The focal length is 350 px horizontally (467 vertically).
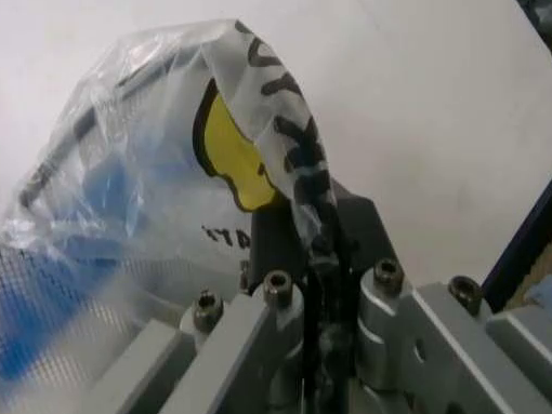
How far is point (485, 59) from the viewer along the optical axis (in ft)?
1.381

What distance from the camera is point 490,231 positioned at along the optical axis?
1.567 ft

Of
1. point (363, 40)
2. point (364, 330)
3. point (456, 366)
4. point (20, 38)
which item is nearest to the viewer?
point (456, 366)

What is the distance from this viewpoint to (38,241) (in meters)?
0.169

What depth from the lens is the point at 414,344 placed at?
0.083 meters

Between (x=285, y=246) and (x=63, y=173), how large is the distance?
0.117m

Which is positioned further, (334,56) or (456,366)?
(334,56)

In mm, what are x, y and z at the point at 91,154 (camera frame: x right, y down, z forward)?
(-82, -18, 152)

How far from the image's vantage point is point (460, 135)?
0.434 meters

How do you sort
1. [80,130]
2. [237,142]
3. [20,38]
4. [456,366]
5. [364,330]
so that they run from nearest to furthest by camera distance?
[456,366] → [364,330] → [237,142] → [80,130] → [20,38]

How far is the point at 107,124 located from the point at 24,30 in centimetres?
25.6

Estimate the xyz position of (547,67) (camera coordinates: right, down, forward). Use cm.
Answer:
(34.8, -13.5, 44.9)

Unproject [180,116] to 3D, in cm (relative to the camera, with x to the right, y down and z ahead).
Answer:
(-3.5, -2.5, 12.7)

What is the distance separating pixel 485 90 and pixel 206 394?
0.474 metres

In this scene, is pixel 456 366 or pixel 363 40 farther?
pixel 363 40

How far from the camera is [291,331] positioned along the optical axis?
91 mm

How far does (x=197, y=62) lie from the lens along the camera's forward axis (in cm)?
11.4

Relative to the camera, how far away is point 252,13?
0.351 metres

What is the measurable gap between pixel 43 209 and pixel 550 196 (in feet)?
1.944

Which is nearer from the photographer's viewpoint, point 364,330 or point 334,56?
point 364,330

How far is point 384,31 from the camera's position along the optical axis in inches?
15.15

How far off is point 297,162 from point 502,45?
439 mm

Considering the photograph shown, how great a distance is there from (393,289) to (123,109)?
112mm
